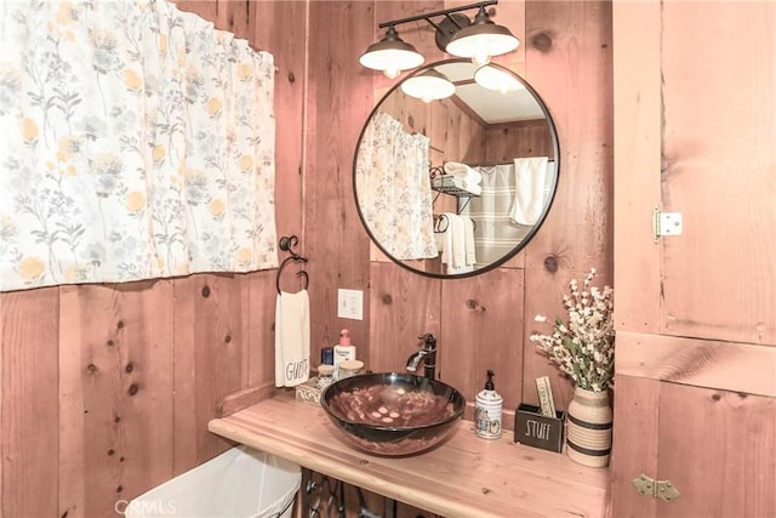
Give me the depth of the white towel seen at <292, 339>.

1.85 metres

Verify: the black mirror frame seen at <526, 235> has smaller depth from the camera than the towel ring seen at <295, 256>. (yes/no)

yes

From this vantage point, how far off is the small decorative box seen at <538, 428>?

1.49 metres

Pick the nearer of the soap dispenser seen at <488, 410> and point <295, 354>.

the soap dispenser seen at <488, 410>

